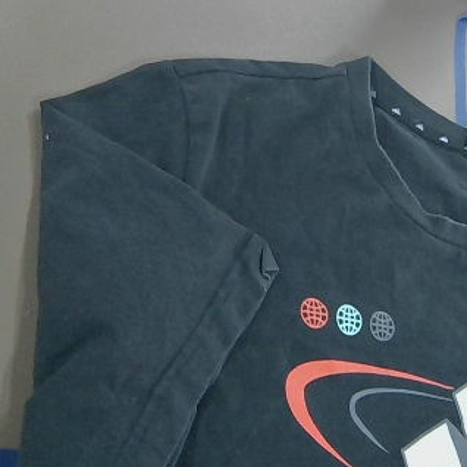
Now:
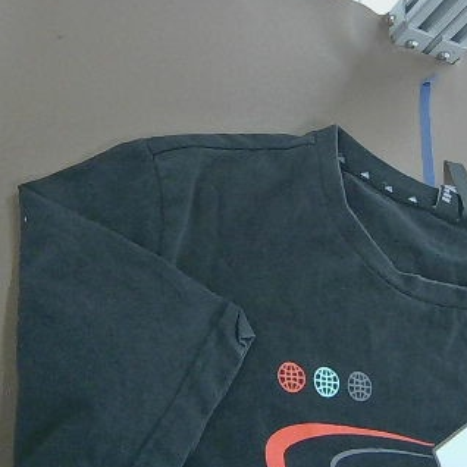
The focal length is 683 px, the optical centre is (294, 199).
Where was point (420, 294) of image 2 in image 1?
[448, 236]
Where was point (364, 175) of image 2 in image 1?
[396, 111]
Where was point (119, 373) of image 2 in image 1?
[141, 300]
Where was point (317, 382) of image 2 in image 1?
[340, 319]
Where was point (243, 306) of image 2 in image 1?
[267, 238]
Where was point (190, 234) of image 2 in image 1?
[215, 162]
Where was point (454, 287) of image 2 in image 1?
out of view
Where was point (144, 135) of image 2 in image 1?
[171, 57]
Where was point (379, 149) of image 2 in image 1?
[412, 85]
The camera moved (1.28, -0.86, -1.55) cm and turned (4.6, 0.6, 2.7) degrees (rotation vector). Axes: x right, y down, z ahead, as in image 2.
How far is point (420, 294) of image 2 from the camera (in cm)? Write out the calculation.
Match in image 1: (448, 236)
Lens distortion: small
Without the rotation = (448, 236) rotated by (-4.6, -0.6, -2.7) degrees = (444, 284)
Shift in x = 444 - 420 = 24 px
Pixels from centre = 444 - 294 = 150 px
Depth = (focal length * move right - pixels from centre * move ahead) / shift = (683 * 1.28 - 150 * (-1.55)) / 24 = (874.24 - (-232.5)) / 24 = 1106.74 / 24 = 46.1 cm
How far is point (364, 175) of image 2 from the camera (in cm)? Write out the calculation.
Match in image 1: (396, 111)
Lens distortion: small
Without the rotation = (396, 111) rotated by (-4.6, -0.6, -2.7) degrees = (385, 162)
Shift in x = 385 - 364 = 21 px
Pixels from centre = 385 - 294 = 91 px
Depth = (focal length * move right - pixels from centre * move ahead) / shift = (683 * 1.28 - 91 * (-1.55)) / 21 = (874.24 - (-141.05)) / 21 = 1015.29 / 21 = 48.3 cm
